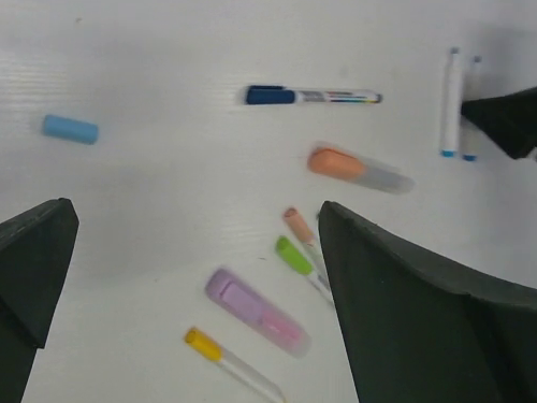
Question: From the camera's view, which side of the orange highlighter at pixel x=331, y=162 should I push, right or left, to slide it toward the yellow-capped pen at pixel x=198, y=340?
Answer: Right.

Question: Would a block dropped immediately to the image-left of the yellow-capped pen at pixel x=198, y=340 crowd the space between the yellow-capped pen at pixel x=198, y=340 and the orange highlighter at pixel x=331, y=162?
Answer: No.

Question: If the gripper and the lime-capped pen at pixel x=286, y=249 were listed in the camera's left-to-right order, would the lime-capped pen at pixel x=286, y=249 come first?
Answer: No.

